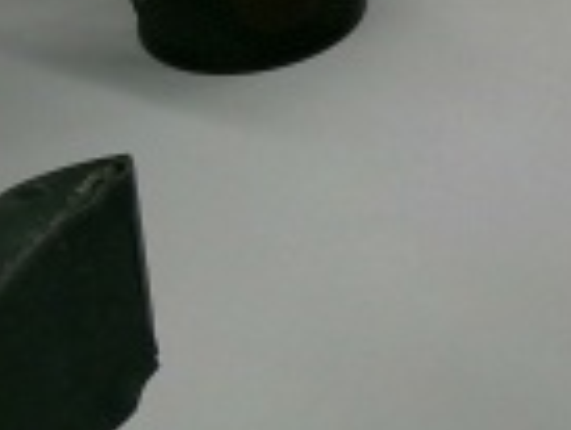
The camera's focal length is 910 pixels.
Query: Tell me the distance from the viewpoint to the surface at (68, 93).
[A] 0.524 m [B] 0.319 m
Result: [B]
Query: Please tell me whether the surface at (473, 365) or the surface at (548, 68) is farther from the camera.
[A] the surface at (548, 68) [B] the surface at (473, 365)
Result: [A]
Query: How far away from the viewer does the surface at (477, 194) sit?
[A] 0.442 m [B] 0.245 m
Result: [B]
